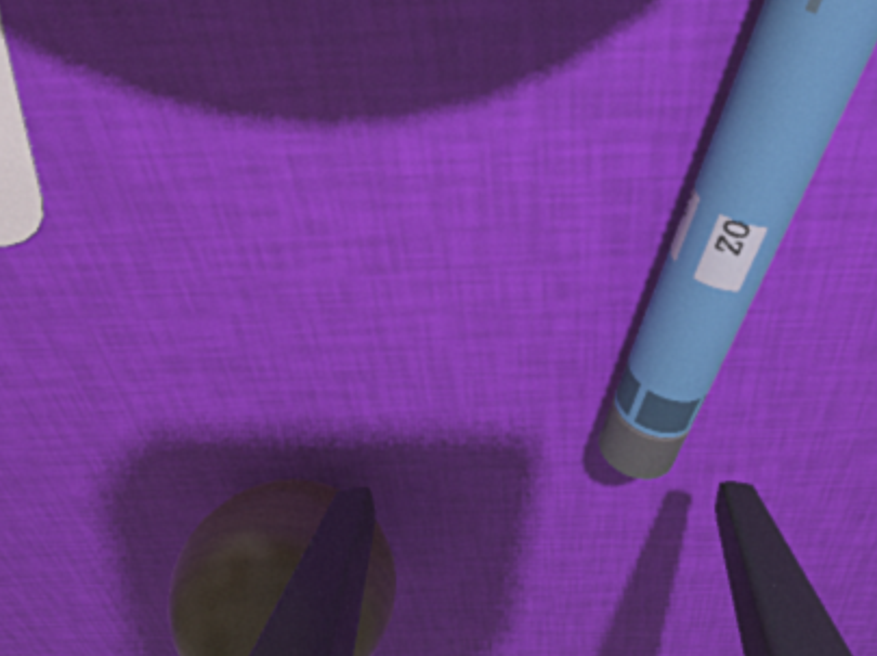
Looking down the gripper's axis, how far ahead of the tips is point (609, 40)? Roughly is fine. About 2 centimetres along the axis.
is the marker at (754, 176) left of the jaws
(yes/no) No.
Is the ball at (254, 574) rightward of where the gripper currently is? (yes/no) No.
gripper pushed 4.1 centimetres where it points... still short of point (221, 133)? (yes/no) No.
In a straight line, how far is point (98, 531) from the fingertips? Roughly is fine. Estimated at 11 centimetres.
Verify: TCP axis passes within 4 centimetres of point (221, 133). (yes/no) No.
